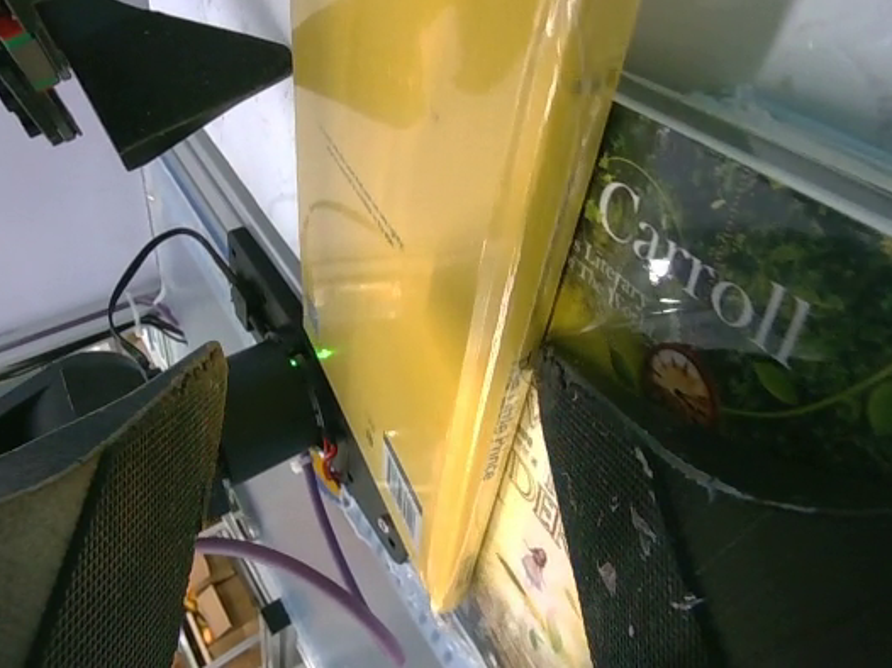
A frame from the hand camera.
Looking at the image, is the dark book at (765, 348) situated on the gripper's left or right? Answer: Right.
